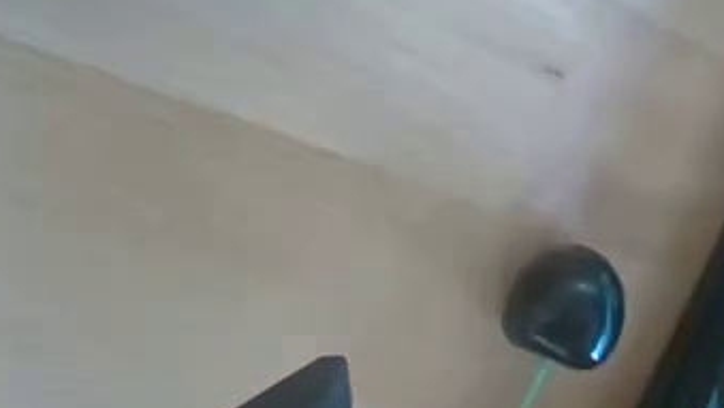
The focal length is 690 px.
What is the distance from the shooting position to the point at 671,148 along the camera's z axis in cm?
14.4

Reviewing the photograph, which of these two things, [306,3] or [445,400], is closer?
[306,3]

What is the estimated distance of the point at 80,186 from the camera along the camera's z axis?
0.130 m

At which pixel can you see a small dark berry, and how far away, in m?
(567,304), 0.130 m

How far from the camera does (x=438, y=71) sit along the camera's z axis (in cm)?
13.3

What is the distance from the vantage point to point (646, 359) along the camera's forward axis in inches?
6.16

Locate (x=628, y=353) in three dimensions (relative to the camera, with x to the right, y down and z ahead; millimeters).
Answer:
(63, 35, 155)

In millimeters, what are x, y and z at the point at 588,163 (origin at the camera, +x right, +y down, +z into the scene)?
(47, -9, 142)

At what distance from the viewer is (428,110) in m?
0.135

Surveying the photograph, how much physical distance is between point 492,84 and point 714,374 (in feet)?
0.263

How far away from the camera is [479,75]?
5.30 inches

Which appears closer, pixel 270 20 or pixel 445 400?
pixel 270 20

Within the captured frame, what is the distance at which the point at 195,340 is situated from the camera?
139mm

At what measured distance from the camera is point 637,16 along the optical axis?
0.448ft

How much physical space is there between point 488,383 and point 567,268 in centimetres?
3.4

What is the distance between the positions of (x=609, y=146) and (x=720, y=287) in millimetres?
43

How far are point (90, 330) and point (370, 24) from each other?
75 millimetres
